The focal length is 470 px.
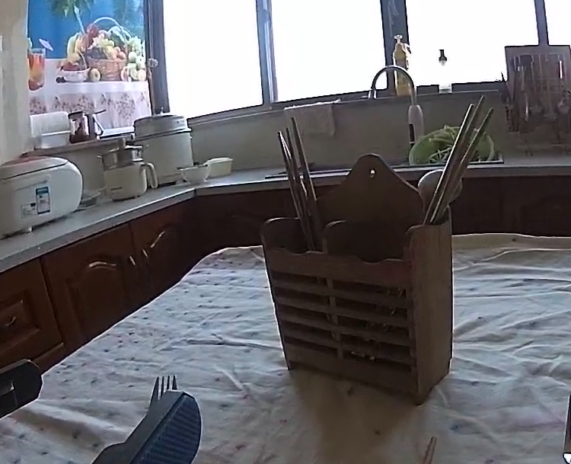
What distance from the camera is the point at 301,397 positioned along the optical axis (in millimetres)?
374

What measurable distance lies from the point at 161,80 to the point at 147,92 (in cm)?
11.3

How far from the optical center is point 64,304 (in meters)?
1.160

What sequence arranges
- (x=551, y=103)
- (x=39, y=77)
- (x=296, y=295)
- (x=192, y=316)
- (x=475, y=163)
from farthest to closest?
(x=39, y=77) > (x=551, y=103) > (x=475, y=163) > (x=192, y=316) > (x=296, y=295)

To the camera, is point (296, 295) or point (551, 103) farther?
point (551, 103)

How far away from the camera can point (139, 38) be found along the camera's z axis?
93.27 inches

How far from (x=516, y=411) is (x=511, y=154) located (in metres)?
1.443

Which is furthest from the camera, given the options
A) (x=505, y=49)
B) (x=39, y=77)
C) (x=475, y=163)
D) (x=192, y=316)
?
(x=39, y=77)

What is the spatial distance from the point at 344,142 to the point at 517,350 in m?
1.684

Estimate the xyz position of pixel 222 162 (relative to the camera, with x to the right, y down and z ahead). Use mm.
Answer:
(-274, -293, 1986)

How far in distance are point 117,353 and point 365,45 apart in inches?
76.24

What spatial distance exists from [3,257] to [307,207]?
3.060 ft

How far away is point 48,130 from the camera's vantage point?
174.2 cm

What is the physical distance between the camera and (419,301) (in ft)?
1.060

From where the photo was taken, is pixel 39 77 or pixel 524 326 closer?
pixel 524 326

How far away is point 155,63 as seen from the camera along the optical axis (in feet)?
8.137

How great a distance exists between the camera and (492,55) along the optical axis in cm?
181.1

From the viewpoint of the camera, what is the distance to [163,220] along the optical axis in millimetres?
1555

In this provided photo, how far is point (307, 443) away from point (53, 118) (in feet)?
6.192

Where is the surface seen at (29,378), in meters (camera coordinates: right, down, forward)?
(-0.121, 0.062, 0.185)

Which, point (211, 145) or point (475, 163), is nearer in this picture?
point (475, 163)

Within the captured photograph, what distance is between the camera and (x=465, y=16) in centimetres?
183.3

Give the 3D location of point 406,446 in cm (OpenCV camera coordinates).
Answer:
(7.7, 14.6, 28.8)
